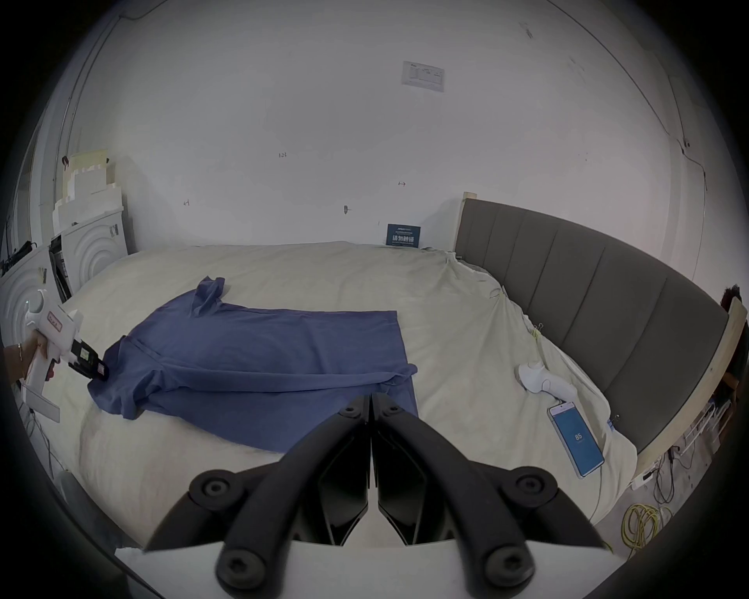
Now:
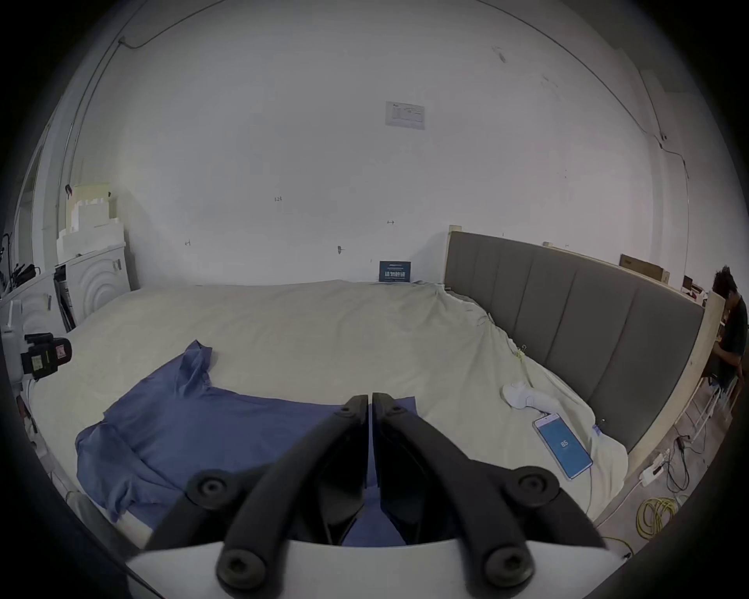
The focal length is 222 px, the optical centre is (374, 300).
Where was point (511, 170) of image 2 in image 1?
[532, 144]
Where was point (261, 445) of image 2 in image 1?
[247, 419]
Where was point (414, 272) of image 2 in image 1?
[423, 237]
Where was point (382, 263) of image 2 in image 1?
[390, 226]
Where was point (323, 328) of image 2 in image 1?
[325, 289]
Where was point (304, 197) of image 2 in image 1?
[310, 154]
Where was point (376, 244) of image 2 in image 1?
[384, 206]
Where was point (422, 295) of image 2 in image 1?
[432, 261]
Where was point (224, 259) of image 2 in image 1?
[224, 218]
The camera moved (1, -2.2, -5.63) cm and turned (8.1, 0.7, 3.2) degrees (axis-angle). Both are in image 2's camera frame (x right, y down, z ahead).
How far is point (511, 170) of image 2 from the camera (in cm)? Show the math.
Match in image 1: (532, 144)
Lens distortion: too large to triangulate
Depth ≈ 108.1 cm
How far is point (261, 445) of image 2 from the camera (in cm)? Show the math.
Match in image 1: (247, 419)
Lens distortion: too large to triangulate
Depth ≈ 28.1 cm
